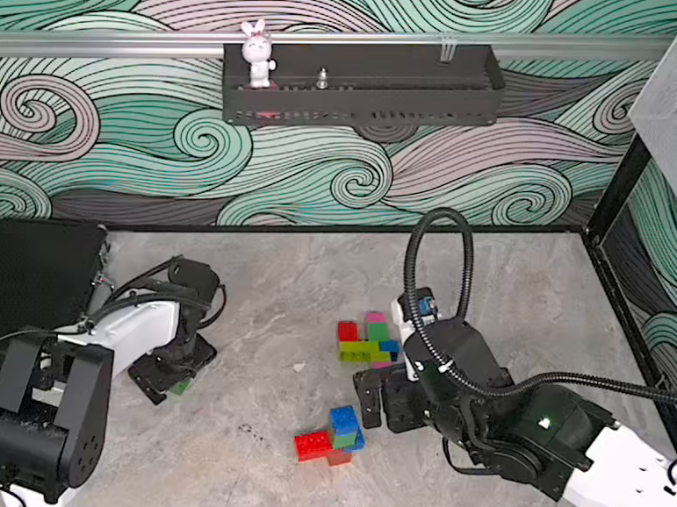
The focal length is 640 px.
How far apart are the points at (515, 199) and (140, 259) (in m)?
0.730
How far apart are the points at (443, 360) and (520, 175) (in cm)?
77.7
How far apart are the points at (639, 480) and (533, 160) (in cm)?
82.3
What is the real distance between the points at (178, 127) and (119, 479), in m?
0.590
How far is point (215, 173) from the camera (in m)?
1.182
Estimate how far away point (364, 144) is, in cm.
113.8
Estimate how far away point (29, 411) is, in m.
0.567
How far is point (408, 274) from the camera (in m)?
0.553
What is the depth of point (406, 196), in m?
1.225
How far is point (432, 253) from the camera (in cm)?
120.1
